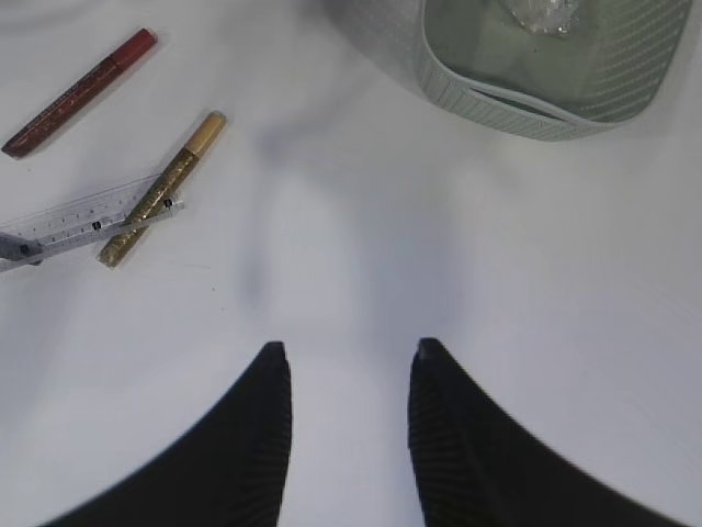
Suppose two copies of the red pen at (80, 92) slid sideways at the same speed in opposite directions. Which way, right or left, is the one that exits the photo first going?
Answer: left
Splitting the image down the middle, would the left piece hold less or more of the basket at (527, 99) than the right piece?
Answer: less
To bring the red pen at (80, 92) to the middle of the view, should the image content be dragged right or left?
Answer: right
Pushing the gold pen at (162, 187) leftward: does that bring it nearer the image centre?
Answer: no
